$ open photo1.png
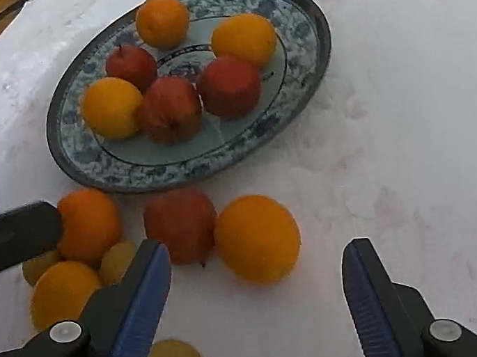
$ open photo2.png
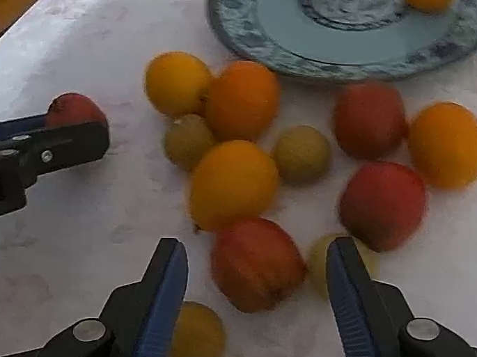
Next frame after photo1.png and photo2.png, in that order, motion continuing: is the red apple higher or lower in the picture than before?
lower
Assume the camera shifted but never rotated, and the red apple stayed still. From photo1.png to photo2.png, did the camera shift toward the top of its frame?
yes
